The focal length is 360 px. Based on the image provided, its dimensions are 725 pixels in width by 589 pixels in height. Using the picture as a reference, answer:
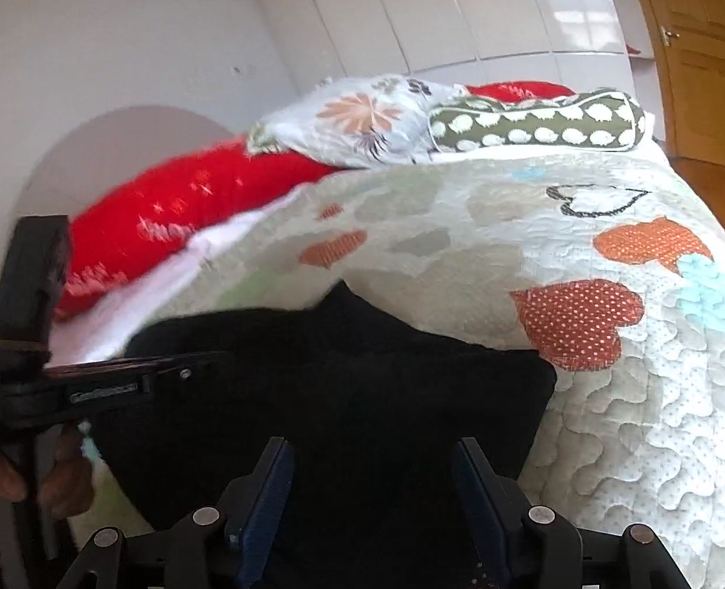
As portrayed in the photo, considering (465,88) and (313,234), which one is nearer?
(313,234)

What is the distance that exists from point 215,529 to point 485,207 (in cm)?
39.9

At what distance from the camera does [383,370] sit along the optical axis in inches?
8.05

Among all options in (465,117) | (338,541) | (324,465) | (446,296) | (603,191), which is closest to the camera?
(338,541)

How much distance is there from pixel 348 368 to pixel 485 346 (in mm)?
88

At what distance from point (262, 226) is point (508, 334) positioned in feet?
1.734

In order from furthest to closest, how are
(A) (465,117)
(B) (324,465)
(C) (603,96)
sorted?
(A) (465,117)
(C) (603,96)
(B) (324,465)

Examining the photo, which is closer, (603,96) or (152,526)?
(152,526)

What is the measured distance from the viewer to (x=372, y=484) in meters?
0.148

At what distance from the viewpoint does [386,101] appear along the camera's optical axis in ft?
2.495

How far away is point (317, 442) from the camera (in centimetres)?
17.7

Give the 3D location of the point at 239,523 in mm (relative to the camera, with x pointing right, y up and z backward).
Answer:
(-29, -51, -65)

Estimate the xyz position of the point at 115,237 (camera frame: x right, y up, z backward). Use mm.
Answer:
(-614, 169, -741)

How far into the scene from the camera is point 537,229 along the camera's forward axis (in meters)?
0.305

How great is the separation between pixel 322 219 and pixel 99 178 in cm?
142.7

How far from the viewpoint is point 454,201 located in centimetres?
43.1

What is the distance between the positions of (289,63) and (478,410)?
2679 millimetres

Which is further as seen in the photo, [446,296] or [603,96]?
[603,96]

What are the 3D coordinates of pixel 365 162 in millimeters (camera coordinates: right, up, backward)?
(7, 279, -716)

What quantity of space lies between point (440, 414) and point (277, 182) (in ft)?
2.494

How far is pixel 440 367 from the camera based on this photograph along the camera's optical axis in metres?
0.192

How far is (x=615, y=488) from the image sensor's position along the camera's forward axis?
0.112 m

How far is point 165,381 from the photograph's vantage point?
0.532 feet
